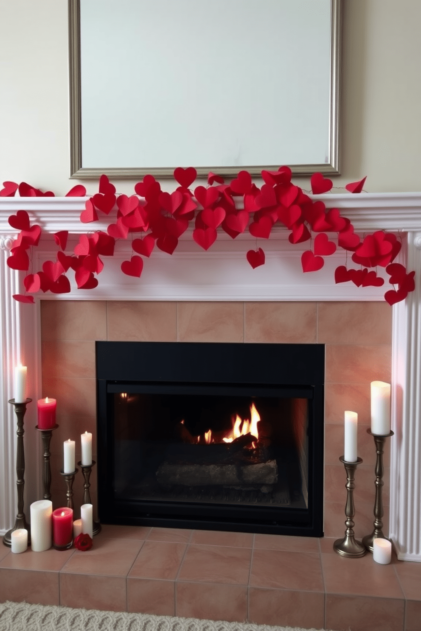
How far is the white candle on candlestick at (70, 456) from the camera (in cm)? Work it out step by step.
Edge pixels: (69, 439), (69, 474)
Real size ≈ 12.5 cm
Apparent size = 474 - 439 = 35 px
Focal length ≈ 530 px
Distance = focal length × real size / apparent size = 530 × 12.5 / 35 = 189.3 cm
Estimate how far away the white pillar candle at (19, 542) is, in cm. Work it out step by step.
Edge pixels: (19, 528), (19, 553)
Real size ≈ 8.7 cm
Apparent size = 553 - 528 = 25 px
Distance = focal length × real size / apparent size = 530 × 8.7 / 25 = 184.4 cm
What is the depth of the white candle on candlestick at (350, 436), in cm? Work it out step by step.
Edge pixels: (351, 410), (350, 462)
Real size ≈ 17.3 cm
Apparent size = √((351 - 350)² + (462 - 410)²) = 52 px
Distance = focal length × real size / apparent size = 530 × 17.3 / 52 = 176.3 cm
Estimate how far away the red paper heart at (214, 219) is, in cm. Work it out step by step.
Edge pixels: (200, 215), (225, 215)
Real size ≈ 7.7 cm
Apparent size = 225 - 200 = 25 px
Distance = focal length × real size / apparent size = 530 × 7.7 / 25 = 163.2 cm
